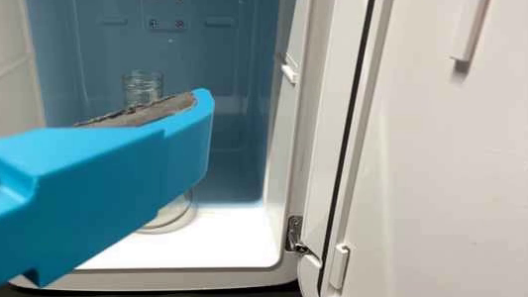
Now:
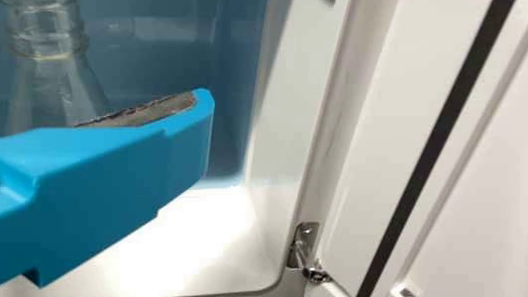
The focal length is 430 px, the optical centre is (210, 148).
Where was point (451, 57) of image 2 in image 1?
[342, 110]
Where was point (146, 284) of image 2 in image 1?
[195, 260]
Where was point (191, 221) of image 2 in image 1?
[226, 227]
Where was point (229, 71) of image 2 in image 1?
[256, 131]
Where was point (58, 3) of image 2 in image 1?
[153, 88]
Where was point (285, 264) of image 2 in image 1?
[284, 248]
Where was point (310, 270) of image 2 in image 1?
[296, 245]
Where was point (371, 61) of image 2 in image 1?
[314, 115]
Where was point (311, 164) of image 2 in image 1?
[292, 175]
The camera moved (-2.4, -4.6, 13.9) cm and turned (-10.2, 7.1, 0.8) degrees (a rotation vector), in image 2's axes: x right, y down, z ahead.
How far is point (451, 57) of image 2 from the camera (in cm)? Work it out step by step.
Same point in image 1: (342, 110)
Lens distortion: small
Corrected for the turn = (342, 110) rotated by (10.2, -7.1, -0.8) degrees = (288, 32)
Parallax in x = 288 - 451 = -163 px
Pixels from centre = 288 - 210 = 78 px
Depth = (focal length × move right - pixels from centre × move ahead) / parallax = (430 × (-2.4) - 78 × 13.9) / (-163) = (-1032 - 1084.2) / (-163) = -2116.2 / (-163) = 13.0 cm
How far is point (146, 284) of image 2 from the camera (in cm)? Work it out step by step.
Same point in image 1: (195, 260)
Lens distortion: small
Corrected for the turn = (195, 260) rotated by (10.2, -7.1, -0.8) degrees = (143, 182)
Parallax in y = 182 - 284 = -102 px
Pixels from centre = 182 - 148 = 34 px
Depth = (focal length × move down - pixels from centre × move ahead) / parallax = (430 × (-4.6) - 34 × 13.9) / (-102) = (-1978 - 472.6) / (-102) = -2450.6 / (-102) = 24.0 cm
